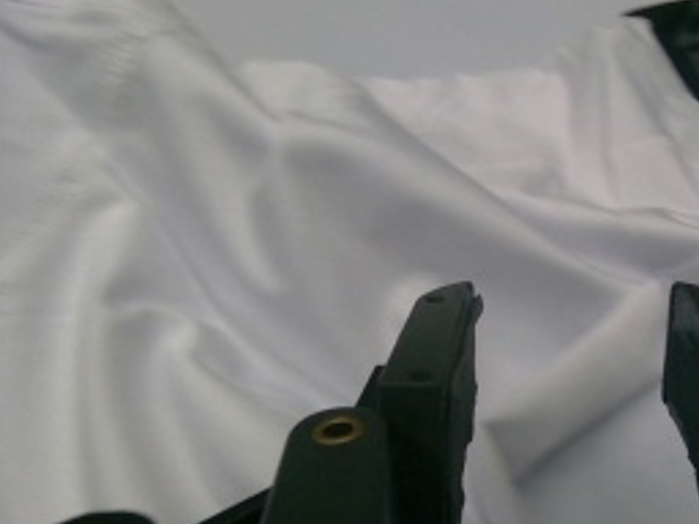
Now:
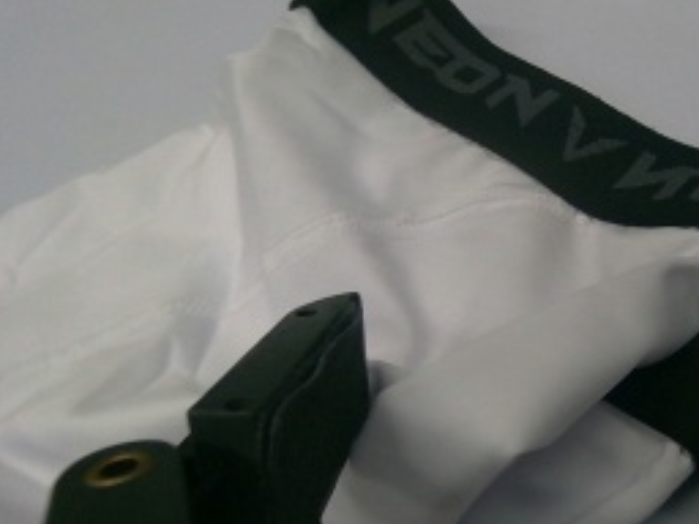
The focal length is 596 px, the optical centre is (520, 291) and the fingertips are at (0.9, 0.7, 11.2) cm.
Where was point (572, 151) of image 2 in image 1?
out of view
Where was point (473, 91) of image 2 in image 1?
out of view
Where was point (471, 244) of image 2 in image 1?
out of view
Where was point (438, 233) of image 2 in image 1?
out of view
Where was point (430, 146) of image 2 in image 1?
out of view
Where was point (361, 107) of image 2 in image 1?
[668, 87]
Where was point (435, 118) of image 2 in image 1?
out of view
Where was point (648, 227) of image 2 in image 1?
out of view
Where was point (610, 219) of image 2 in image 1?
out of view
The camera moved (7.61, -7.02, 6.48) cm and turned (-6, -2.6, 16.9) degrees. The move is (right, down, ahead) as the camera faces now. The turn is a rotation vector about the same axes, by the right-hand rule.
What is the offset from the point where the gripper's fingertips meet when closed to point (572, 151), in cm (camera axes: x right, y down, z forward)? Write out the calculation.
Same point in image 1: out of view, so can't triangulate
Depth ≈ 14.7 cm
Right of the camera = (x − centre x) × depth / focal length = (572 − 520) × 14.7 / 596 = 1.3 cm
Down from the camera = (y − centre y) × depth / focal length = (151 − 291) × 14.7 / 596 = -3.5 cm
From the fingertips = (right, down, depth) − fingertips = (1.3, -3.5, 14.7) − (0.9, 0.7, 11.2) = (0.4, -4.2, 3.5) cm
Is that point where the fingertips would close? no
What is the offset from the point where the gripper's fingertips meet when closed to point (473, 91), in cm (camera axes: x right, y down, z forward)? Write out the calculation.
Same point in image 1: out of view, so can't triangulate
Depth ≈ 16.0 cm
Right of the camera = (x − centre x) × depth / focal length = (473 − 520) × 16.0 / 596 = -1.3 cm
Down from the camera = (y − centre y) × depth / focal length = (91 − 291) × 16.0 / 596 = -5.4 cm
From the fingertips = (right, down, depth) − fingertips = (-1.3, -5.4, 16.0) − (0.9, 0.7, 11.2) = (-2.2, -6.1, 4.8) cm
Is that point where the fingertips would close? no
